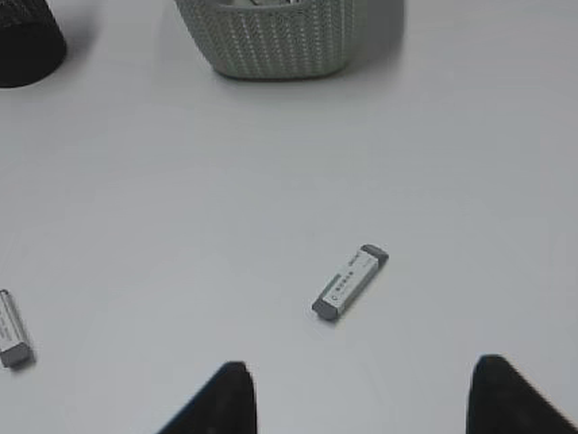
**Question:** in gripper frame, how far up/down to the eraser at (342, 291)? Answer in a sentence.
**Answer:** Move 10.5 cm down.

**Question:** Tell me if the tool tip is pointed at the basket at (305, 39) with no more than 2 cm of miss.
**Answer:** no

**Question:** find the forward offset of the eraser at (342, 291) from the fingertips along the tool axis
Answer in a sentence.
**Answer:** That'd be 26.5 cm.

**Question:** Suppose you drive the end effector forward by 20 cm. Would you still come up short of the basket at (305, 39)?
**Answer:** yes

